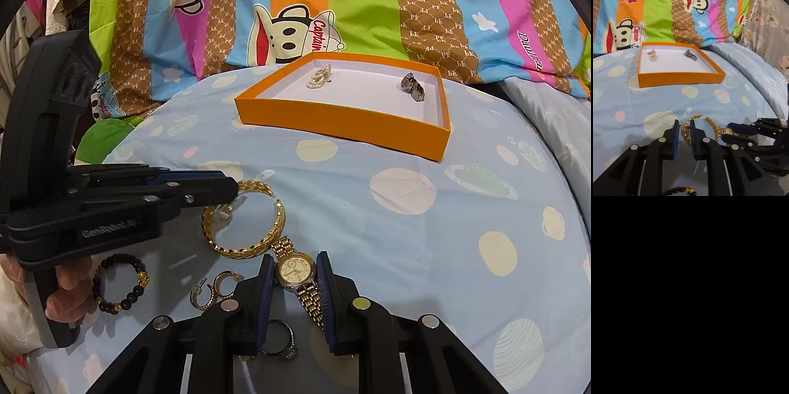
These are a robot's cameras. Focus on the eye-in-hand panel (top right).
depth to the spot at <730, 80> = 11 in
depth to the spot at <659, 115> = 5 in
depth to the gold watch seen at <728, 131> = 6 in
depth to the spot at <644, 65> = 8 in
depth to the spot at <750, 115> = 8 in
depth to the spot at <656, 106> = 6 in
